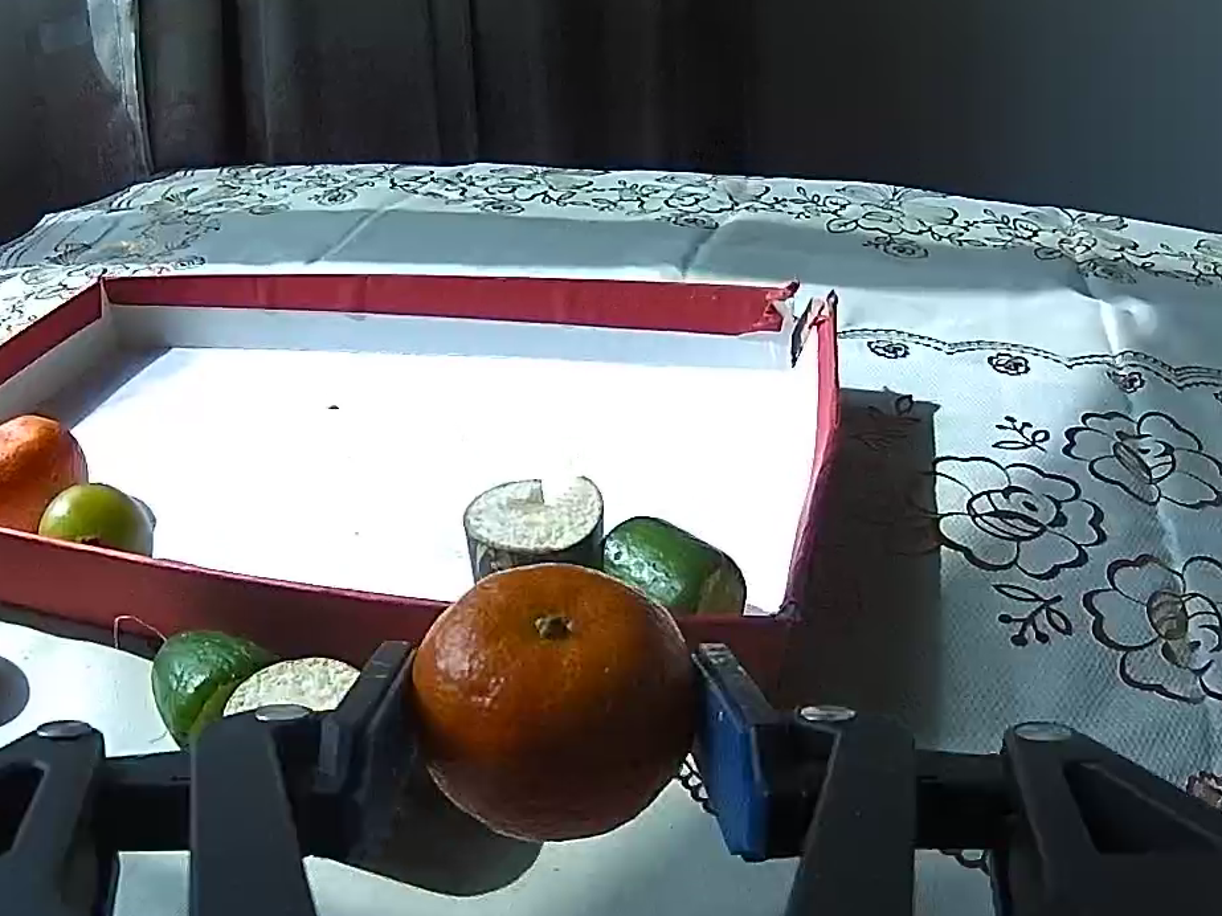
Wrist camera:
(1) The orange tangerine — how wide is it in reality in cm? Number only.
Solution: 3.4
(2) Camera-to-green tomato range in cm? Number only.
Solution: 25.7
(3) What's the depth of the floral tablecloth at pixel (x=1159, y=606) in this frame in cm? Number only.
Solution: 24.0
